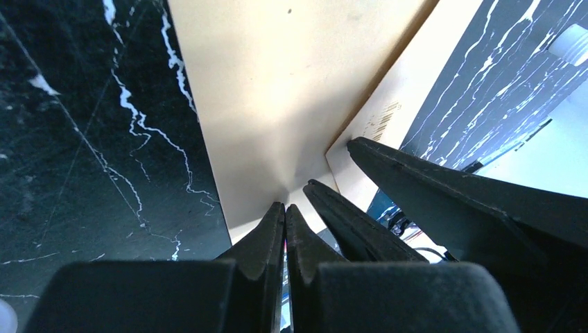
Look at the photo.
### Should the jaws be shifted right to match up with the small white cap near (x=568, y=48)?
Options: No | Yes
Yes

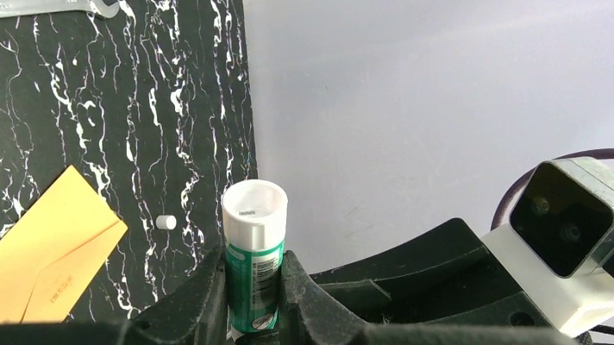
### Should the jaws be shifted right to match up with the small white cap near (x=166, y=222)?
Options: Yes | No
No

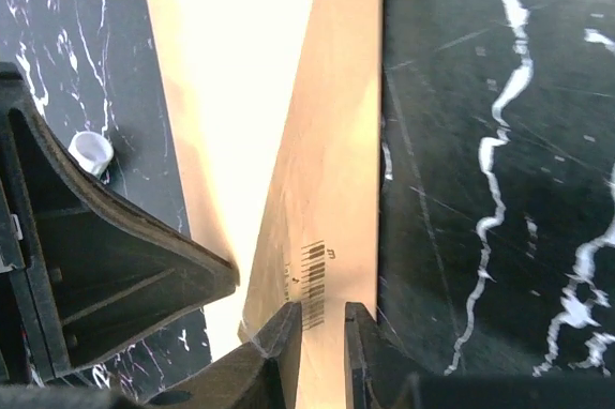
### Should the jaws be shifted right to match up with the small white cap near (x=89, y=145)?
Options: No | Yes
No

